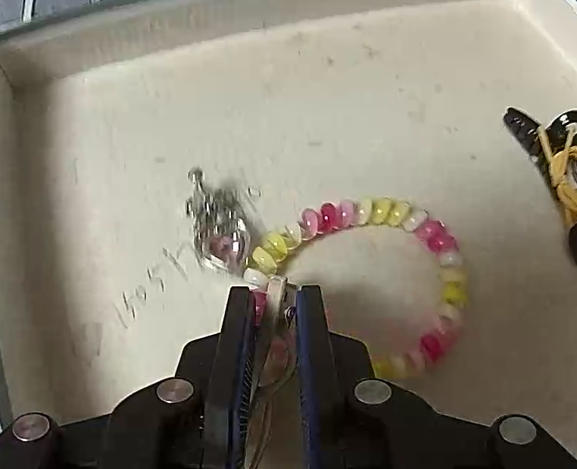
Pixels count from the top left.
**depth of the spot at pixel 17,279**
Around 12.7 centimeters.

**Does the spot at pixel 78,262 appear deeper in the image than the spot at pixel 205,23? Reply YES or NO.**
NO.

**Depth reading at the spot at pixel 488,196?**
Around 16.8 centimeters.

